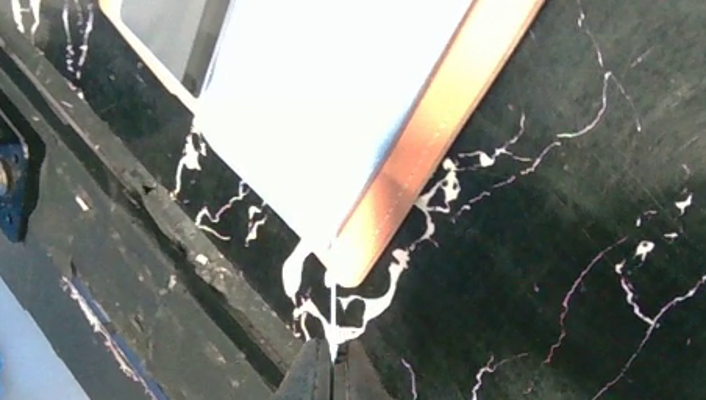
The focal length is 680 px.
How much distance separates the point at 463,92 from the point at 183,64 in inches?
4.24

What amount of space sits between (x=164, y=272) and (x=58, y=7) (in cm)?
12.5

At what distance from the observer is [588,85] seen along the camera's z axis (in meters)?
0.156

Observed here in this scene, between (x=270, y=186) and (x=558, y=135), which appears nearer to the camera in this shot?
(x=558, y=135)

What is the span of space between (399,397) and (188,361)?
0.119m

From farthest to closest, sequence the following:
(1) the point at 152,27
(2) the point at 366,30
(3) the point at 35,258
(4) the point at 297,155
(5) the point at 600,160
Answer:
(3) the point at 35,258 → (1) the point at 152,27 → (4) the point at 297,155 → (2) the point at 366,30 → (5) the point at 600,160

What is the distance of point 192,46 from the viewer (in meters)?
0.232

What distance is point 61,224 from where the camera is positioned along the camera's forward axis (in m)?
0.346

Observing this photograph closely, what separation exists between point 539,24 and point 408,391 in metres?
0.112

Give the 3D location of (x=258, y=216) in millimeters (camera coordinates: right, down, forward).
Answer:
(-33, 6, 238)

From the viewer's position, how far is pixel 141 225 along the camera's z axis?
0.301 metres

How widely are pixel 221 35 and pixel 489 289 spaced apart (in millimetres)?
117

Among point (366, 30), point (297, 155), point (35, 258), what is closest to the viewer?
point (366, 30)

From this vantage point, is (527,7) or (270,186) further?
(270,186)

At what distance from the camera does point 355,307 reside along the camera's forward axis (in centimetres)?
21.5

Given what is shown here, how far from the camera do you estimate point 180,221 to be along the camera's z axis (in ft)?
0.949

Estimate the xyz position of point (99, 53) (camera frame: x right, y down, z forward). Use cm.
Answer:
(-10.6, -6.0, 28.7)

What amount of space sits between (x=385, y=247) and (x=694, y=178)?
0.087 metres

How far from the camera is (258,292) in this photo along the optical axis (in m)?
0.246

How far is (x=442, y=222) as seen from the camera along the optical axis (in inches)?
7.38

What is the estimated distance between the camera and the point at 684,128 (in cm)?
14.4

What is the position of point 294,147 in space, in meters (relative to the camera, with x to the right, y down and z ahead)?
(-0.018, -0.016, 0.212)

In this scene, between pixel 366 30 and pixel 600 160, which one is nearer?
pixel 600 160
